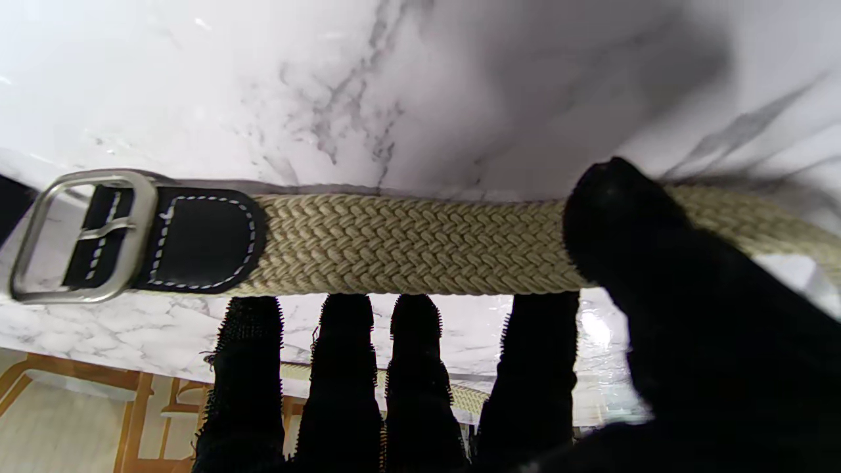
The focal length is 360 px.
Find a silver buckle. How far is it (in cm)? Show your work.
Pixel: (135, 222)
Edges: (66, 303), (102, 170)
Span in the image = √((102 - 66)² + (303 - 170)²) = 138 px
Physical span ≈ 4.2 cm
Distance = focal length · physical span / span in the image = 360 · 4.2 / 138 = 11.0 cm
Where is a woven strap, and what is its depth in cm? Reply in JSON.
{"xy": [351, 244], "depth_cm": 11.3}
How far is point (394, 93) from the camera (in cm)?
8.7
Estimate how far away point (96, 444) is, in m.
0.44
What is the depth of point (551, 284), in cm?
11.2
